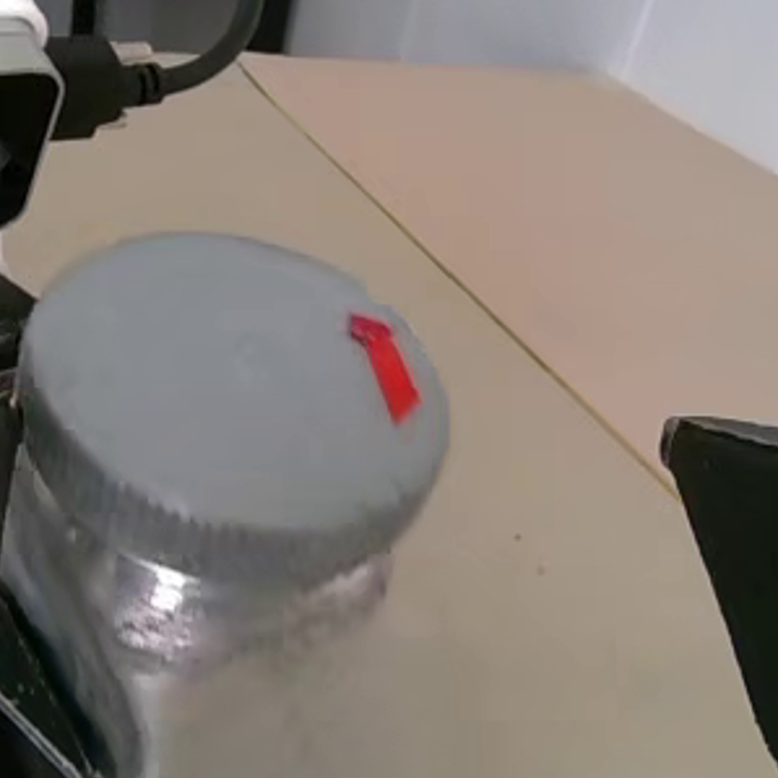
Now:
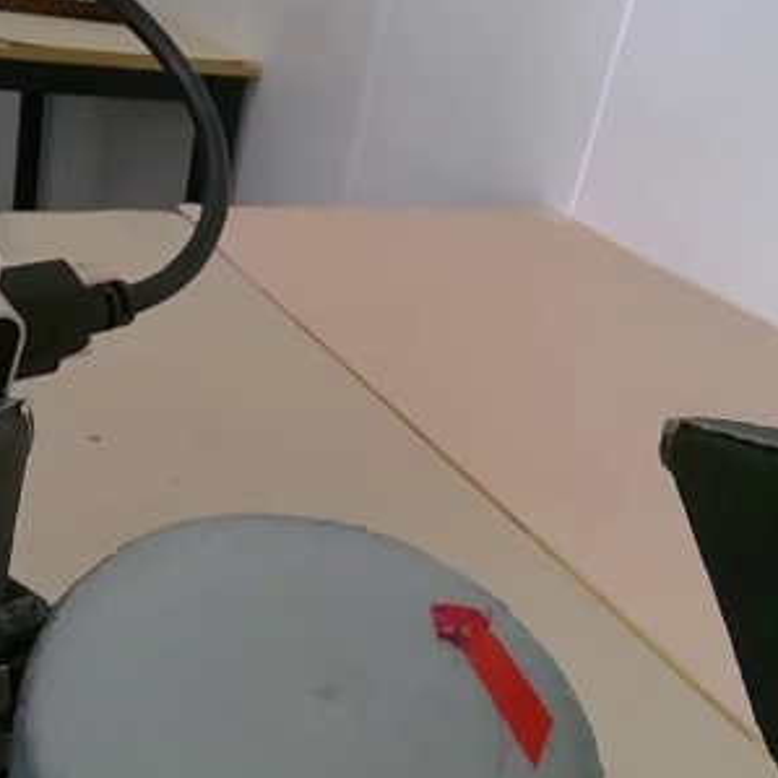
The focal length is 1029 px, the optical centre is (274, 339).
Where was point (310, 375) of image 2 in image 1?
[345, 215]
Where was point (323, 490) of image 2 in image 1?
hidden
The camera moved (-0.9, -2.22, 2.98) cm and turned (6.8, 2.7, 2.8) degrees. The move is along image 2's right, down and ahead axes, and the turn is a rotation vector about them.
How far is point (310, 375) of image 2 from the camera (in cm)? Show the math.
Same point in image 1: (345, 215)
Lens distortion: small
Corrected for the turn = (345, 215) rotated by (-6.8, -2.7, -2.8) degrees = (293, 336)
Disparity in y = 336 - 375 = -39 px
Pixels from centre = 336 - 339 = -3 px
Depth = (focal length · move down - pixels from centre · move ahead) / disparity = (1029 · (-2.22) - (-3) · 2.98) / (-39) = (-2284.38 - (-8.94)) / (-39) = -2275.44 / (-39) = 58.3 cm
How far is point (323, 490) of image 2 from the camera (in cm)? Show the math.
Same point in image 1: hidden, so can't triangulate
Estimated depth ≈ 46.4 cm
